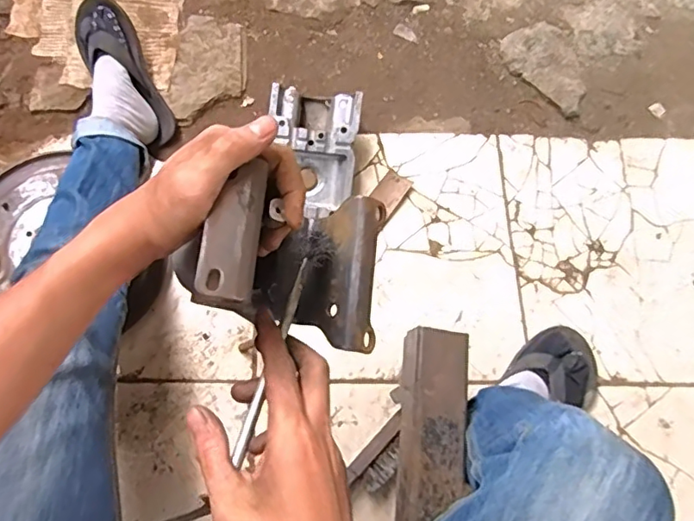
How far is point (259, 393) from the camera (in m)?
0.345
